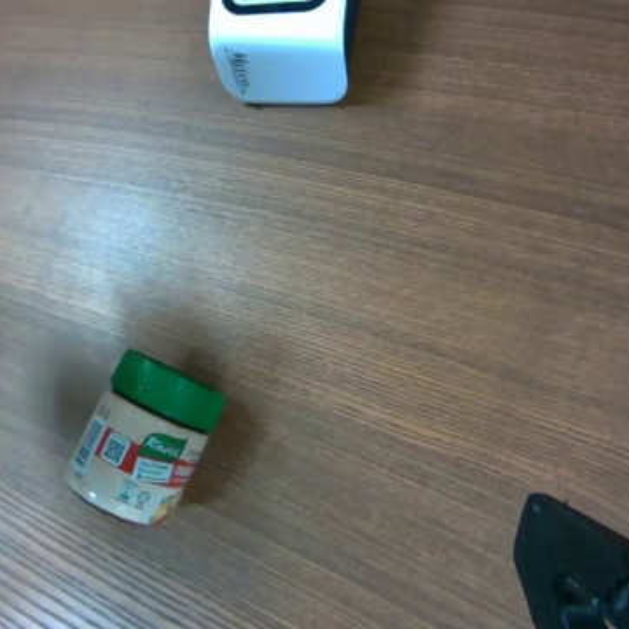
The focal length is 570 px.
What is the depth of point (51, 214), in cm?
44.4
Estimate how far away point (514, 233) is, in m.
0.332
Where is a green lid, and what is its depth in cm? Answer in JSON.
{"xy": [147, 381], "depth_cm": 30.3}
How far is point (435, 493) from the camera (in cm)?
30.8
